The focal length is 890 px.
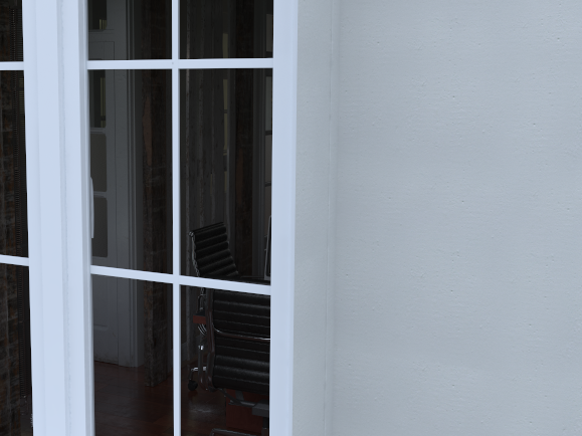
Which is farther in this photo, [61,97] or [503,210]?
[61,97]

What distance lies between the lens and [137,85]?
574cm

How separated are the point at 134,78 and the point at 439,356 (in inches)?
158

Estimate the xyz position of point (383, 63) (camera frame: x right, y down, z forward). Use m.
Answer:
(0.21, -0.36, 2.09)

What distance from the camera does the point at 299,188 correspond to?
195 cm

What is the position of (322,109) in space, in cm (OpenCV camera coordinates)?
(7, -25, 204)

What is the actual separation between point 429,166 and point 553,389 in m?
0.56

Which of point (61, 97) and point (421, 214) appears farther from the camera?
point (61, 97)

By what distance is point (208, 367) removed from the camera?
4.30 meters

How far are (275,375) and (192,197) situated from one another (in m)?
3.91

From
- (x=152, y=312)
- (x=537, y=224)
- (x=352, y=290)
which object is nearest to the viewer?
(x=537, y=224)

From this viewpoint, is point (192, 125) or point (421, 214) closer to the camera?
point (421, 214)

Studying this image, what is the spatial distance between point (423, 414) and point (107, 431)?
3.10 meters

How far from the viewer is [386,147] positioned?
6.93 ft

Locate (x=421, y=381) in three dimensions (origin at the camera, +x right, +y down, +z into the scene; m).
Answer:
(0.31, 0.39, 2.16)

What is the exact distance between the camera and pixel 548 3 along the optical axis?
194 cm

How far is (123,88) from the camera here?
571 cm

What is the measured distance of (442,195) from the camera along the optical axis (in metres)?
2.08

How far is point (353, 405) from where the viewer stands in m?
2.23

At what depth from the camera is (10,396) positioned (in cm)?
446

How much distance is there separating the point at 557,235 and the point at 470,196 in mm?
201

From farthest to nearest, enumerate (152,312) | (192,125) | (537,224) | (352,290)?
1. (192,125)
2. (152,312)
3. (352,290)
4. (537,224)

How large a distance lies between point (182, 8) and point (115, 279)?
3501 millimetres
